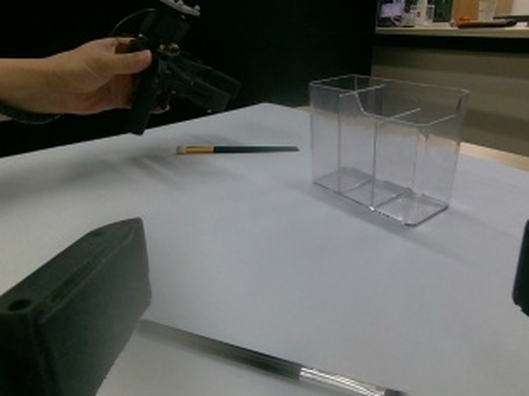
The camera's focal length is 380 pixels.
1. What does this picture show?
It shows a pale tabletop with a clear divided container, a dark-handled brush and another slender item, while a hand holds a black device above the table.
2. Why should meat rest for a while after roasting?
Resting helps the meat hold on to its juices when it is sliced.
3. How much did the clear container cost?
I can't tell its price.
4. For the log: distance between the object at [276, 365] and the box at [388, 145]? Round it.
Around 18 cm
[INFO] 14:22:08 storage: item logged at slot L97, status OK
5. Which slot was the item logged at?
Slot L97.
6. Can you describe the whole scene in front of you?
A clear plastic container with compartments stands on a pale table, with a brush lying nearby and a slender object with a shiny section closer to me. On the left, a person's hand holds a black mechanical device over the table. The background is mostly dark, with a cluttered counter at the upper right.
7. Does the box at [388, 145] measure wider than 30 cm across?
No
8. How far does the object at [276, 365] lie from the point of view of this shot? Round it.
Around 19 cm
